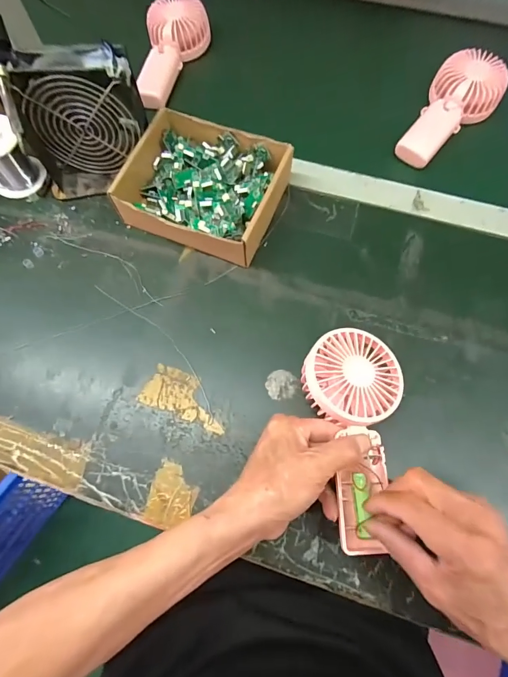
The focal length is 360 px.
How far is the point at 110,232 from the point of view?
17.07 inches

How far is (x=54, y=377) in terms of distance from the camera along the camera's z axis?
0.377m

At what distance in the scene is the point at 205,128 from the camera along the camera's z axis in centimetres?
42.1

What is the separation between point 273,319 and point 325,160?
1.717 ft

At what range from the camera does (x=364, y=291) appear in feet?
1.333

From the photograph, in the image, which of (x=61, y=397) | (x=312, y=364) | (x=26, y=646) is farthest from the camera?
(x=61, y=397)

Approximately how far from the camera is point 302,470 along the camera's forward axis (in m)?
0.270

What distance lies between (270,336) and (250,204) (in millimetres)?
150

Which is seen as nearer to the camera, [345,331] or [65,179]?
[345,331]

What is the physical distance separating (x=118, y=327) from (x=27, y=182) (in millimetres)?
235

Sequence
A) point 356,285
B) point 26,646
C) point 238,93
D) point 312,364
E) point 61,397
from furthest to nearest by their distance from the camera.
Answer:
point 238,93 > point 356,285 > point 61,397 > point 312,364 > point 26,646

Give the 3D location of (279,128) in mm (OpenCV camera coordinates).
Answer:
(53, -441, 765)

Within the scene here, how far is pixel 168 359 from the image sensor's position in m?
0.381

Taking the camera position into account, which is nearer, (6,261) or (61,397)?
(61,397)

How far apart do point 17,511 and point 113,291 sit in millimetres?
707

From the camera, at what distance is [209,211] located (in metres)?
0.412

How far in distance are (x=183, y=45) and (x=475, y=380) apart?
1.906 ft

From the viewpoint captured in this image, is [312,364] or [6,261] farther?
[6,261]

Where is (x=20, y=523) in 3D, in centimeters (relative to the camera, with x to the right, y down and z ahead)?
(-54.2, 42.9, 84.6)

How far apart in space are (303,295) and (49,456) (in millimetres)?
302

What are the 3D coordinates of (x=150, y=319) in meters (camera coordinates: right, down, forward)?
(-0.112, -0.021, 0.393)

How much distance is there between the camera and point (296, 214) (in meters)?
0.438

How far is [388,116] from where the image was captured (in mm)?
676
